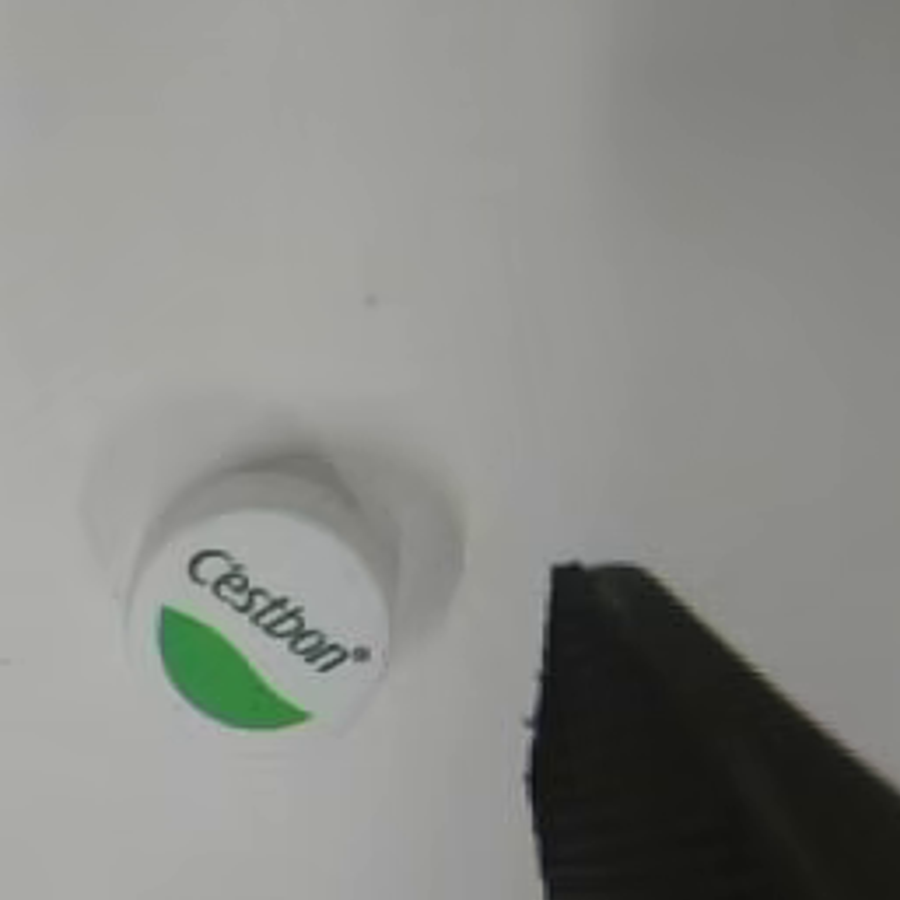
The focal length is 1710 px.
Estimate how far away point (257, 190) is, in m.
0.202
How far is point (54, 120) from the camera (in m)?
0.200
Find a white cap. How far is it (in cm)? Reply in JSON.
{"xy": [264, 579], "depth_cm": 20.0}
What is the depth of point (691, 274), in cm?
20.2
